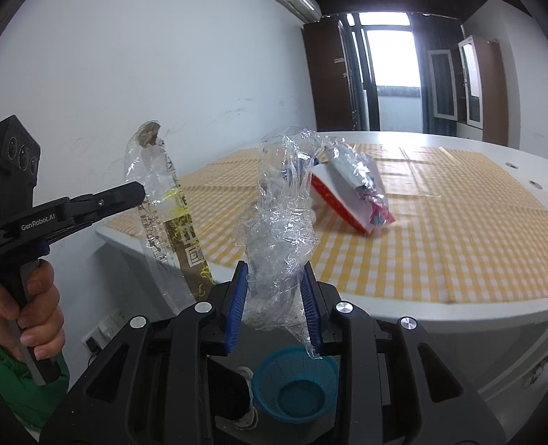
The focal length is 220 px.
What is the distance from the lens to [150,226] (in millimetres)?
163

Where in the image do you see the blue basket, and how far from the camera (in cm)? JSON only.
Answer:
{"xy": [296, 380], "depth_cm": 74.7}

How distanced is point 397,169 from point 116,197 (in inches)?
23.29

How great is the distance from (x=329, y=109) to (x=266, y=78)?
137.4 centimetres

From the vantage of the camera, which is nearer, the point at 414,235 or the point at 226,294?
the point at 226,294

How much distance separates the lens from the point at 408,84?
8.585 ft

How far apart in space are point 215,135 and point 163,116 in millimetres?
343

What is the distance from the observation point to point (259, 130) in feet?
4.711

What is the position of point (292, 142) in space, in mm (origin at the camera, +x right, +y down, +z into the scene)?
(14, -60, 158)

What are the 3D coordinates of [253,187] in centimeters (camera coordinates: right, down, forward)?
(-5.0, -8.4, 52.0)

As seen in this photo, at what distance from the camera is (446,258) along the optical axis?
0.224m

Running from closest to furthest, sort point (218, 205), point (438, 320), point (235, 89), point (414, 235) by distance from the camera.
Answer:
point (438, 320)
point (414, 235)
point (218, 205)
point (235, 89)

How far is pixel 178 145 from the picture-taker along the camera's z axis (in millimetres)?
834

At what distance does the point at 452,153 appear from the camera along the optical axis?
23.94 inches

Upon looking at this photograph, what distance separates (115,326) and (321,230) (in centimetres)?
85.3

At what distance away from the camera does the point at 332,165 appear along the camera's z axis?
0.320 meters

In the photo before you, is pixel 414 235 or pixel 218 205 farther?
pixel 218 205

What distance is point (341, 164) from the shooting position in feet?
1.020
